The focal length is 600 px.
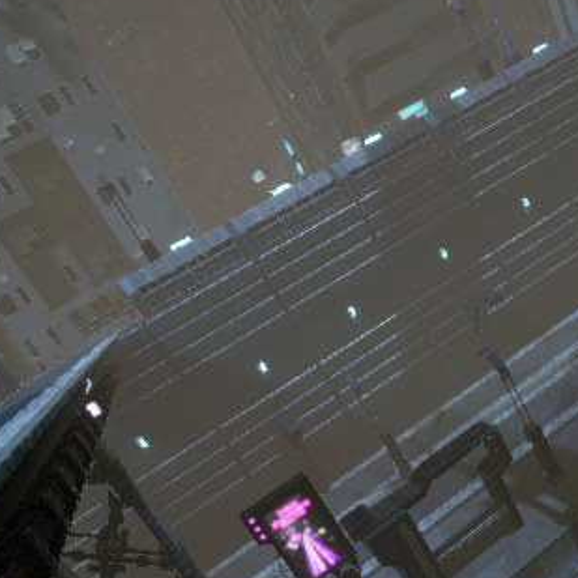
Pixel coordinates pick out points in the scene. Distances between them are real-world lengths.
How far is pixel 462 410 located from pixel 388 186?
487 inches

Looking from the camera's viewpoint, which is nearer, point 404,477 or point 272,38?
point 404,477

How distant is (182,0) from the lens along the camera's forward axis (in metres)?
68.0

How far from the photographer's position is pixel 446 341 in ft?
106

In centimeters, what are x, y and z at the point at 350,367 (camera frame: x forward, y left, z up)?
(3113, -332, -420)

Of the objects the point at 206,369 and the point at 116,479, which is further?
the point at 206,369

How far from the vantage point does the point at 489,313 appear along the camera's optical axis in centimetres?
3297

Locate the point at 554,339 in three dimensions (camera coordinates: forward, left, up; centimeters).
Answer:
(3221, -1518, -282)

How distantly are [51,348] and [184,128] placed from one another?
112ft

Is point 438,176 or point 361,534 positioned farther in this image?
point 438,176

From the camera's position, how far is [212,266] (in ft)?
99.4

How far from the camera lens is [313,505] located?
17.8m

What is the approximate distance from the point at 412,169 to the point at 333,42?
18558 mm

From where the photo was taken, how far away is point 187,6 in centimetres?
6812

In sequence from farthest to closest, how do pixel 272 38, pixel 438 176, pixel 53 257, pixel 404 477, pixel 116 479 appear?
pixel 272 38, pixel 53 257, pixel 438 176, pixel 404 477, pixel 116 479

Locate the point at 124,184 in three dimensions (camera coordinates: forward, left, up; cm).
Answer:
(4330, 1027, 638)

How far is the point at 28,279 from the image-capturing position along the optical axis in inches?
1668

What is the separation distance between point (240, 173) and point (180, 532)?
47411 mm

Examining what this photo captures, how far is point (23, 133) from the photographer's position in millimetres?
42204

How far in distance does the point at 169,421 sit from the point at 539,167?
963 inches

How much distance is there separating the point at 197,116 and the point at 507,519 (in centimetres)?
5735

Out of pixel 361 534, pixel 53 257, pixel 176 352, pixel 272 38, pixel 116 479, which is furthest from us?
pixel 272 38

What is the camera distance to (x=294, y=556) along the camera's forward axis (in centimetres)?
1757
